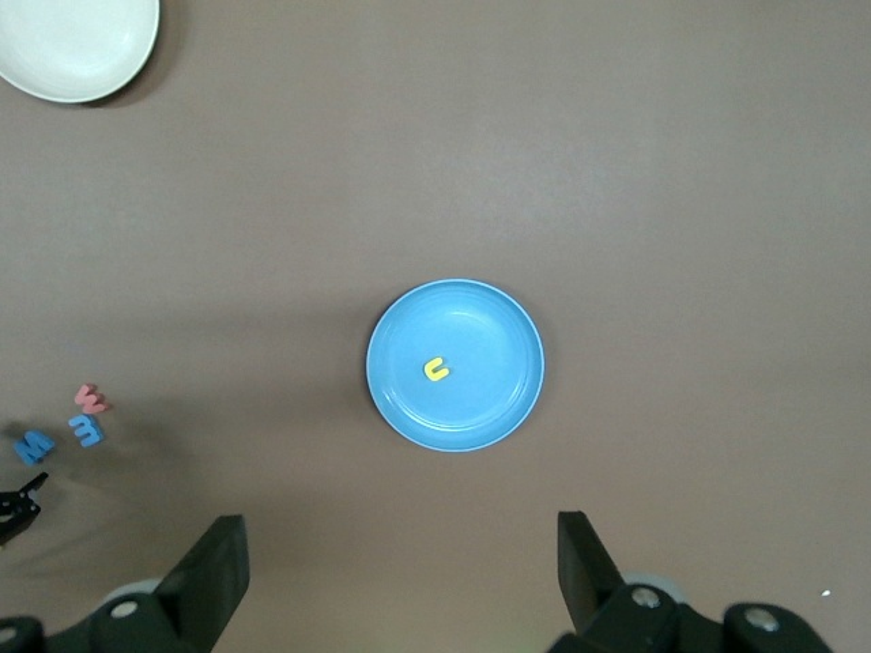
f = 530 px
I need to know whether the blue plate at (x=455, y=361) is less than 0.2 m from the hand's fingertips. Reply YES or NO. NO.
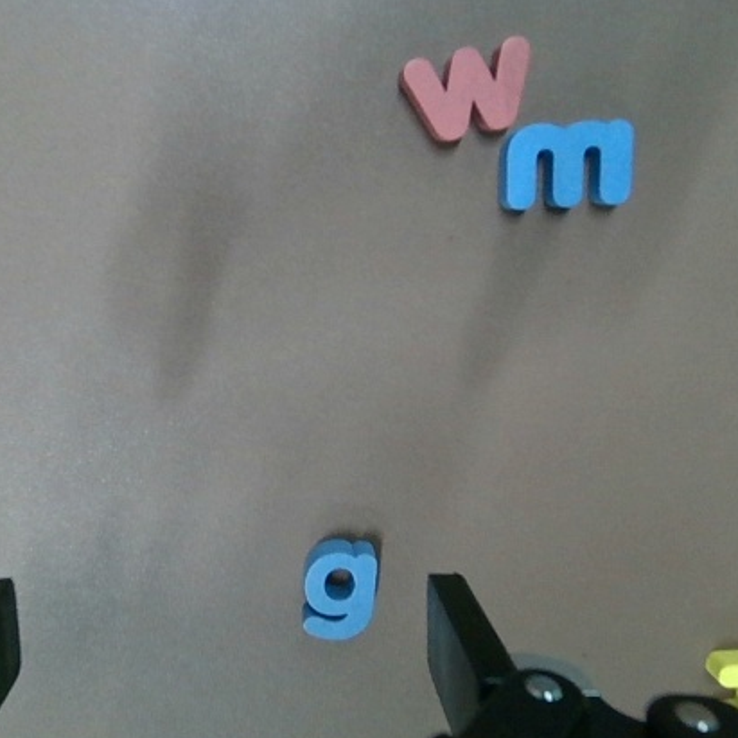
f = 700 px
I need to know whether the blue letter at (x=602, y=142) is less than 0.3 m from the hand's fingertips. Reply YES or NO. YES.
